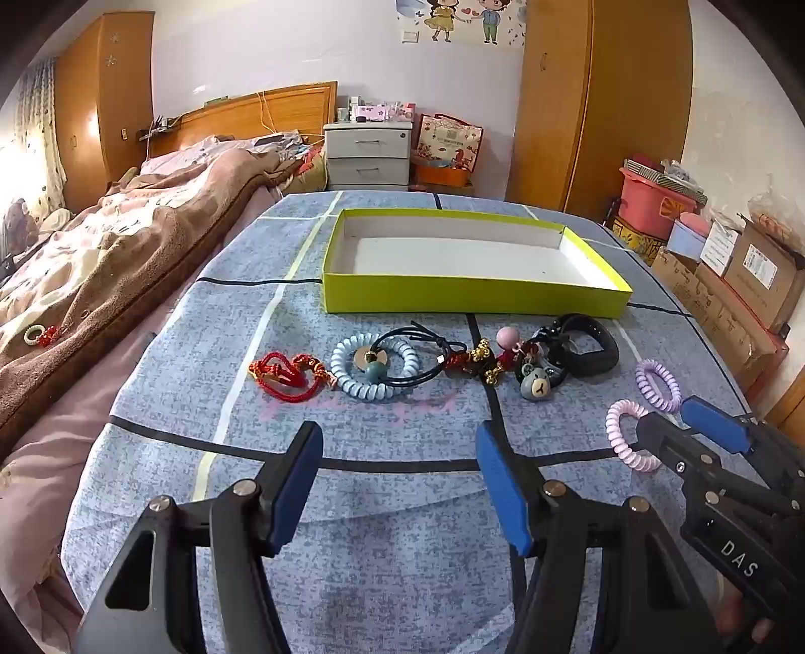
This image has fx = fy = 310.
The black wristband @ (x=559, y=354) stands twenty millimetres high.
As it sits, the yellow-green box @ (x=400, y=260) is thirty-three millimetres tall.
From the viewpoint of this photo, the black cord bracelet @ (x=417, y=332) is two hundred millimetres away.
